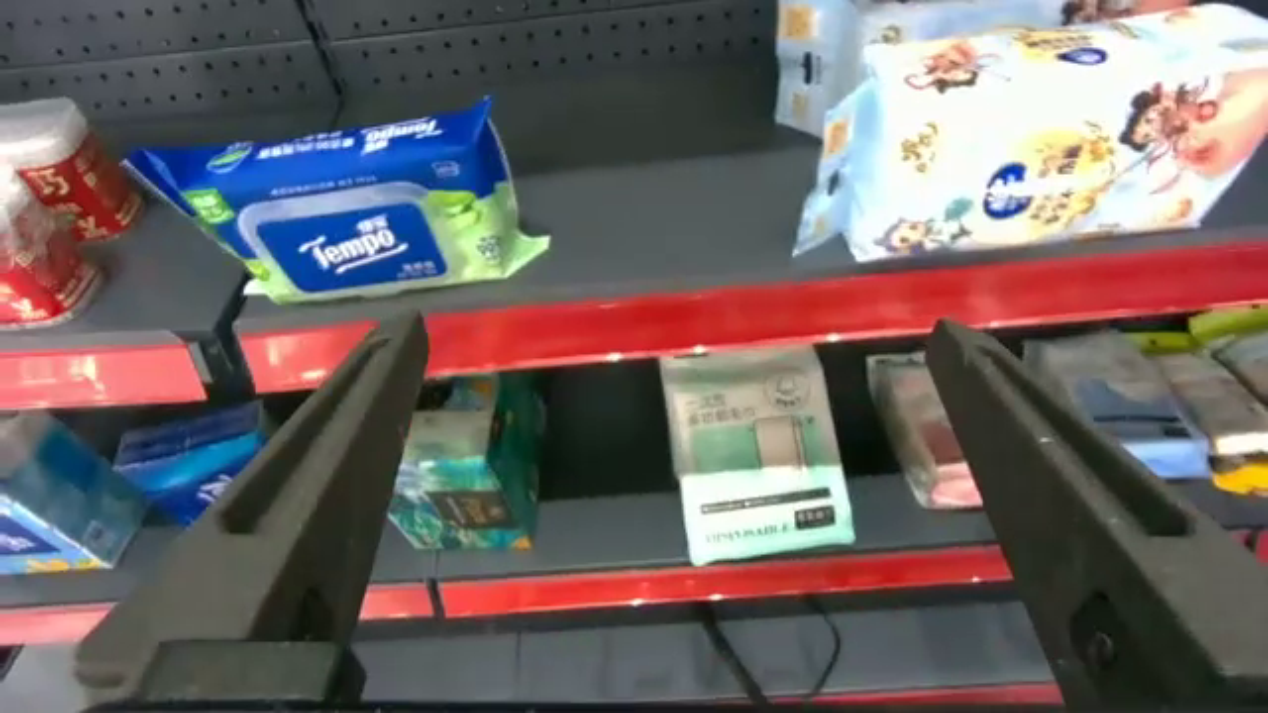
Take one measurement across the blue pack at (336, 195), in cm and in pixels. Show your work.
Physical span ≈ 9.7 cm
Endpoints: (328, 134), (351, 297)
Apparent span = √((351 - 328)² + (297 - 134)²) = 165 px
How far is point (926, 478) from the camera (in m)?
0.725
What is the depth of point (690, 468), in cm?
68.5
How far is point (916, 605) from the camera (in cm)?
101.5
